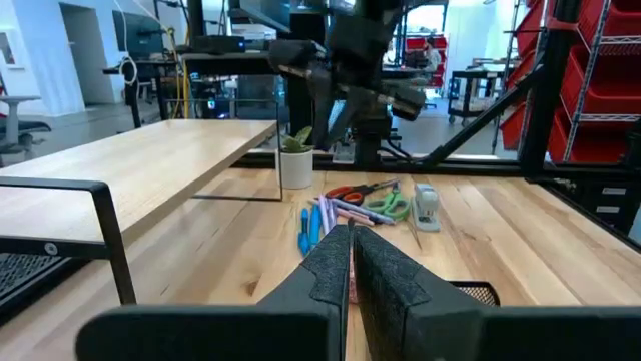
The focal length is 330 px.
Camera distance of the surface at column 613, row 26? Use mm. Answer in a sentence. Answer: The camera sees the surface at column 613, row 26 at a depth of 1612 millimetres.
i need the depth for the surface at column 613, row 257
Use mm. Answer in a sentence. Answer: The estimated depth of the surface at column 613, row 257 from the camera is 425 millimetres.
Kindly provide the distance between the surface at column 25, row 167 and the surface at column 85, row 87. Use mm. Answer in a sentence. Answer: In the real scene, the surface at column 25, row 167 and the surface at column 85, row 87 are separated by 5611 millimetres, point to point.
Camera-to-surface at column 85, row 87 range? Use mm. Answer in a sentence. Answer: The image puts the surface at column 85, row 87 at a depth of 4698 millimetres.
